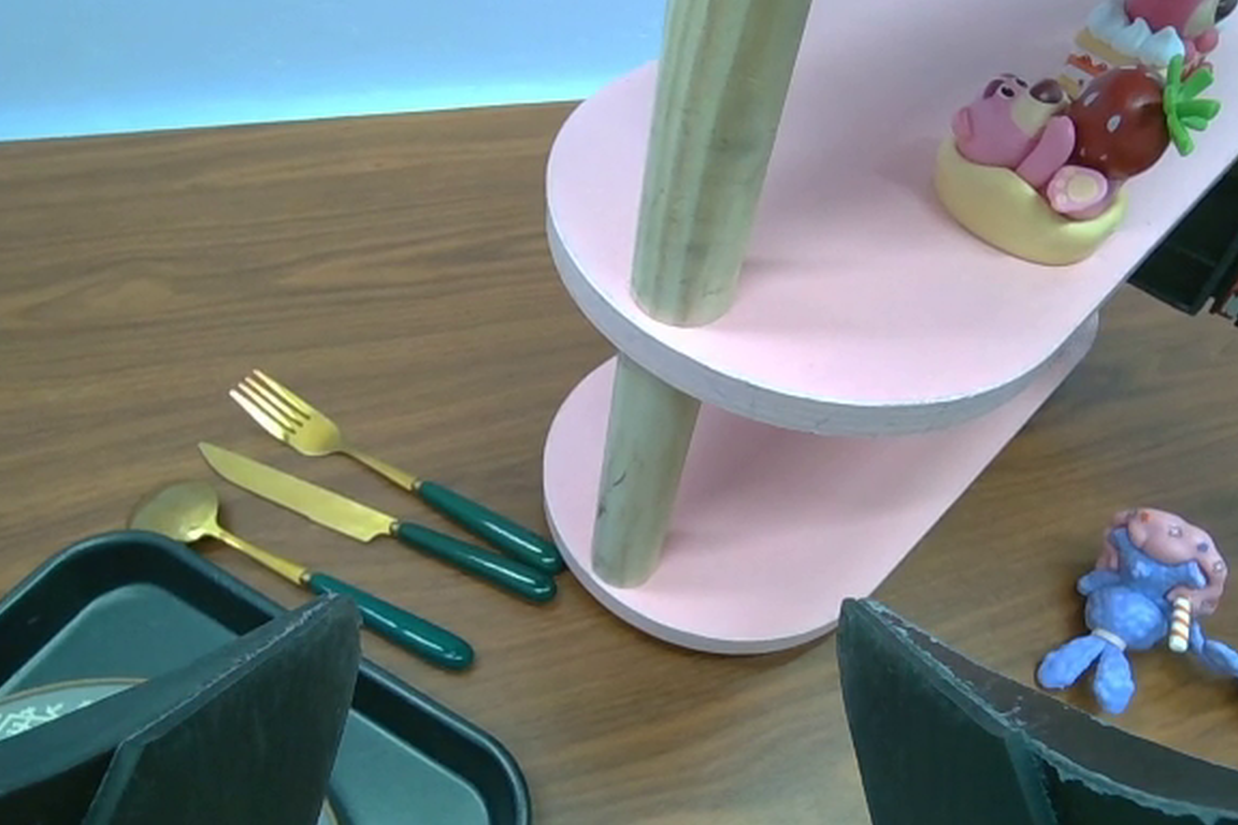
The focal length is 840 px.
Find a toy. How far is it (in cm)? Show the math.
Position in the image: (1157, 574)
Edges: (1100, 704), (1185, 521)
Span in pixels = √((1185 − 1100)² + (704 − 521)²) = 202 px
Real span ≈ 9.2 cm
Depth = focal length × real span / span in pixels = 840 × 9.2 / 202 = 38.3 cm
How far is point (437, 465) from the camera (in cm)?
42.9
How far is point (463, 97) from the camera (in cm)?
62.1
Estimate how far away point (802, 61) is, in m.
0.321
